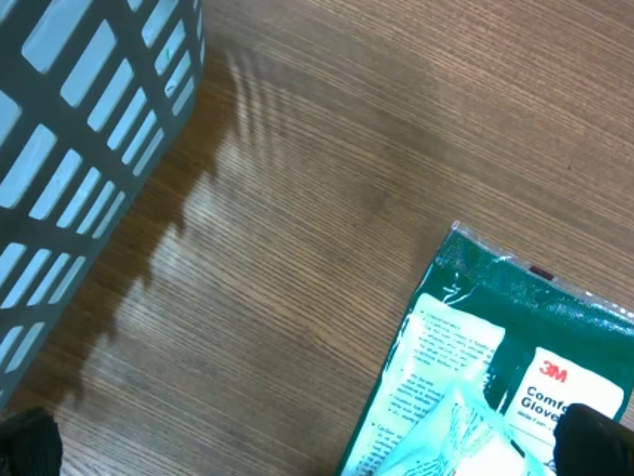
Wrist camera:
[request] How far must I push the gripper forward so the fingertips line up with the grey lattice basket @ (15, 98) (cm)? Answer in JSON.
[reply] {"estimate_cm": 5.5}
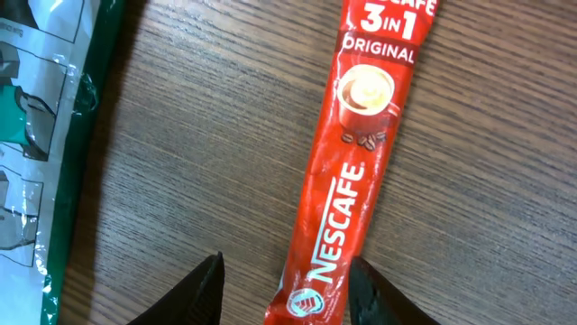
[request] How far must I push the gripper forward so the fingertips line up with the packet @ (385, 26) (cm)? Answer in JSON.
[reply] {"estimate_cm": 3.2}
